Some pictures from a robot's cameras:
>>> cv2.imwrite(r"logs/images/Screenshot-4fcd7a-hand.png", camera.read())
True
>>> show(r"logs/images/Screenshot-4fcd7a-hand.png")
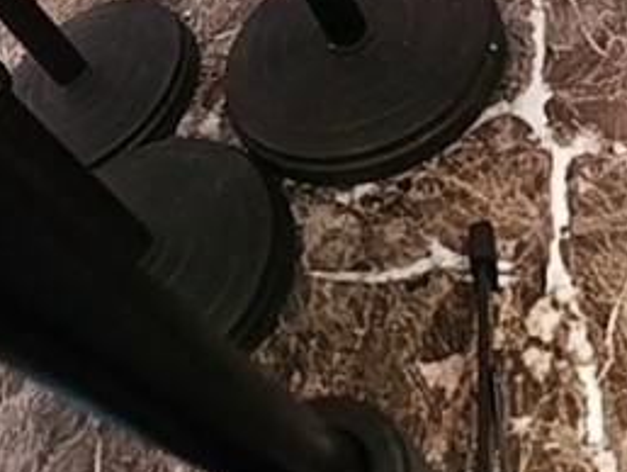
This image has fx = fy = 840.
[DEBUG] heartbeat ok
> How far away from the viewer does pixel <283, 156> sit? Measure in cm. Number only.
30.5
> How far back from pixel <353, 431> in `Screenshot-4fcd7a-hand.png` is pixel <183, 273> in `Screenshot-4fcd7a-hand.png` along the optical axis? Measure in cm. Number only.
20.1
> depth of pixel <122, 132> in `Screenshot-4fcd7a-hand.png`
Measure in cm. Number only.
33.9
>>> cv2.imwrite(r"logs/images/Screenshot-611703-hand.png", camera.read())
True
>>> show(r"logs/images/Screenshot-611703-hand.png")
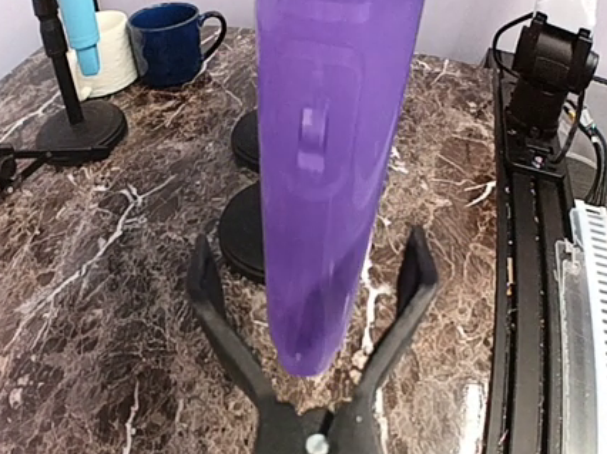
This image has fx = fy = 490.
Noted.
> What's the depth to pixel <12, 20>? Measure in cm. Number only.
65.2
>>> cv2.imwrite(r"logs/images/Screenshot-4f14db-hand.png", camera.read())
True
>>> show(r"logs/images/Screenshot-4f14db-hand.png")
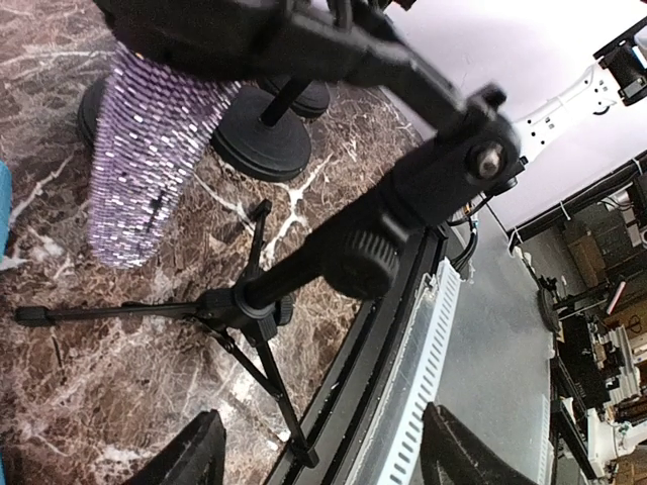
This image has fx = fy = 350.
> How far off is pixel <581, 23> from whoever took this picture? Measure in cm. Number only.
42.6
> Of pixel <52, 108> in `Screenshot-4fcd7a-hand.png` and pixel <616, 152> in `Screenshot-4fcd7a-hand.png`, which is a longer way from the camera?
pixel <52, 108> in `Screenshot-4fcd7a-hand.png`
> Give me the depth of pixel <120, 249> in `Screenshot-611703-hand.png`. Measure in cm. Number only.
40.3
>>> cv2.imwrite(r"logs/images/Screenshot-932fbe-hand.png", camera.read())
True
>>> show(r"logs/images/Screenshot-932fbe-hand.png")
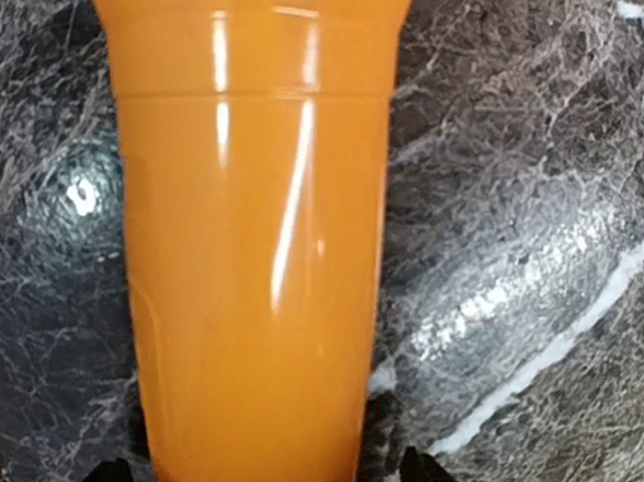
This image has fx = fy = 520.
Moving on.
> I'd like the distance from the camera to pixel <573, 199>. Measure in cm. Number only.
9.7
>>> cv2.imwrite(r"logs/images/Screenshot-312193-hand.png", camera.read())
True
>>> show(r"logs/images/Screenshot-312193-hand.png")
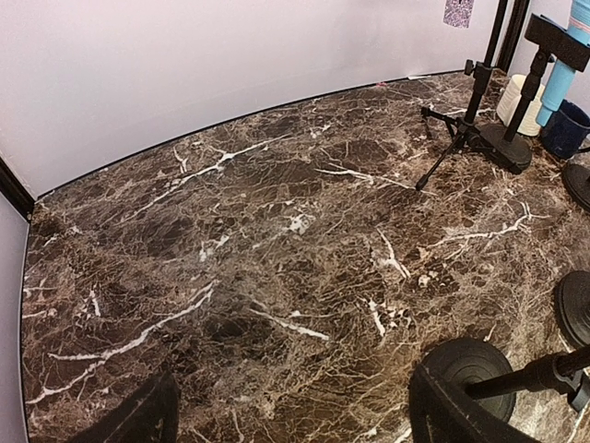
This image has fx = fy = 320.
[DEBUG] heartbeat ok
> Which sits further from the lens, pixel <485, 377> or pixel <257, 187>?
pixel <257, 187>
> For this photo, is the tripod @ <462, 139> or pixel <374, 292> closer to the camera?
pixel <374, 292>
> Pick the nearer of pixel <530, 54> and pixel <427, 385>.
pixel <427, 385>
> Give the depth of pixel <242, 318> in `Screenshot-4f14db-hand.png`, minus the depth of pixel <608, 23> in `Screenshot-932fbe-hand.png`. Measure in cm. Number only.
7.1
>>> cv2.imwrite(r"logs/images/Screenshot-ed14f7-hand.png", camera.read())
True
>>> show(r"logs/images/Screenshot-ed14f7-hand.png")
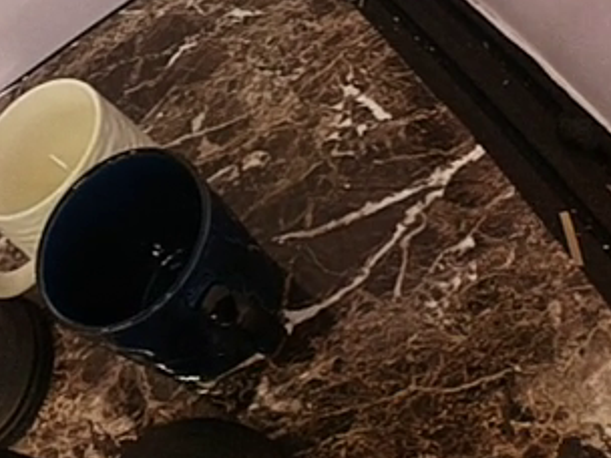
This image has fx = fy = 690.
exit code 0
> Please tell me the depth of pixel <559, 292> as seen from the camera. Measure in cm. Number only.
29.3
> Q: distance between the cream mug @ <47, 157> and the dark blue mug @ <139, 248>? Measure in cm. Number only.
9.2
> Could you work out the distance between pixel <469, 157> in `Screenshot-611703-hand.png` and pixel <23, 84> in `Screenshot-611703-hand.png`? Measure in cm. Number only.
61.3
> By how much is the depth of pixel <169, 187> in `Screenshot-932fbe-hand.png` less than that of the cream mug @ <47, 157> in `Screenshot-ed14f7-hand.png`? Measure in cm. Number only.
31.4
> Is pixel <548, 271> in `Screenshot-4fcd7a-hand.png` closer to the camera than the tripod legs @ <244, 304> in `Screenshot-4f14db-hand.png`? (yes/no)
No
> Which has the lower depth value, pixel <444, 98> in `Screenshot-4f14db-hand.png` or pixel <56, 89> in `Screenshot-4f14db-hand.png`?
pixel <444, 98> in `Screenshot-4f14db-hand.png`
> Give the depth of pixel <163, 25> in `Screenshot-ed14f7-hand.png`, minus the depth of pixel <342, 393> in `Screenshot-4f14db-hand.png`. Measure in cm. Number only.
23.5
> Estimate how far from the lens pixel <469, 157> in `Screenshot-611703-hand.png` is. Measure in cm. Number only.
50.2
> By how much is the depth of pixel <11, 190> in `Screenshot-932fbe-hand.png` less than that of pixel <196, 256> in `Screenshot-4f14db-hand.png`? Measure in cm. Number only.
14.3
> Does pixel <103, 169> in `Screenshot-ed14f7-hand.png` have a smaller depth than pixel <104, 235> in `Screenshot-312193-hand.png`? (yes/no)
Yes
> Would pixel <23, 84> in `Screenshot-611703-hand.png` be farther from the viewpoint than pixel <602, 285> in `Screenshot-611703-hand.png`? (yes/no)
Yes
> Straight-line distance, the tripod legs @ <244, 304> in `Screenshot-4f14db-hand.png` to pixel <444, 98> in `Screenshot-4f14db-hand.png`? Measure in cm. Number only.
12.3
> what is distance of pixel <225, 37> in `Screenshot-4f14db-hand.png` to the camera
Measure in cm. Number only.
5.8
